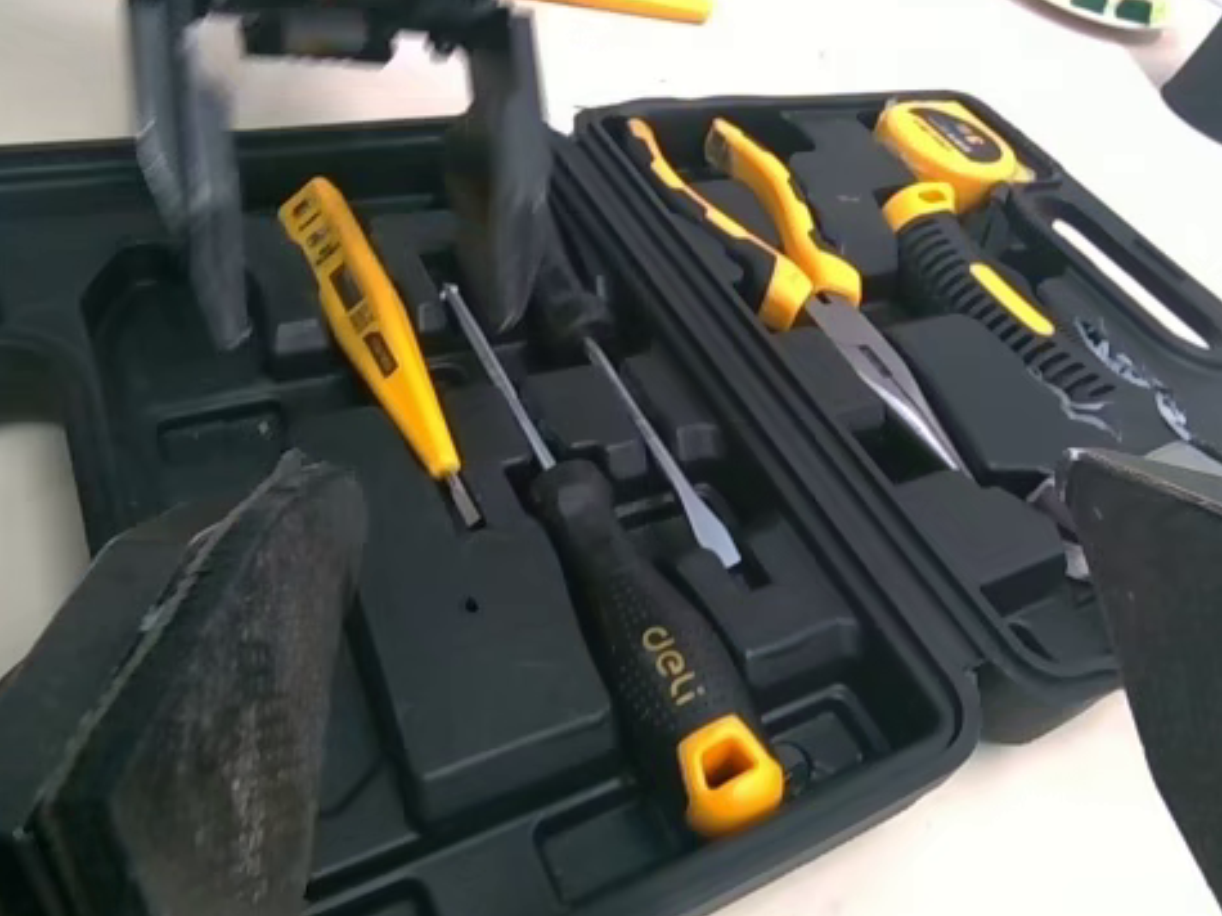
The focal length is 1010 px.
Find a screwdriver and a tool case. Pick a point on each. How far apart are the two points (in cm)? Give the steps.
Screwdriver: pixel (361, 307), depth: about 24.3 cm
Tool case: pixel (904, 621), depth: about 20.8 cm
Offset in the image plane: about 14.0 cm
Depth offset = 24.3 - 20.8 = 3.5 cm
Total distance = sqrt(offset in the image plane^2 + depth offset^2) = sqrt(14.0^2 + 3.5^2) = 14.4 cm
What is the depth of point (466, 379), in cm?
24.6
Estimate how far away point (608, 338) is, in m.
0.266
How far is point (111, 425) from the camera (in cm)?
20.4
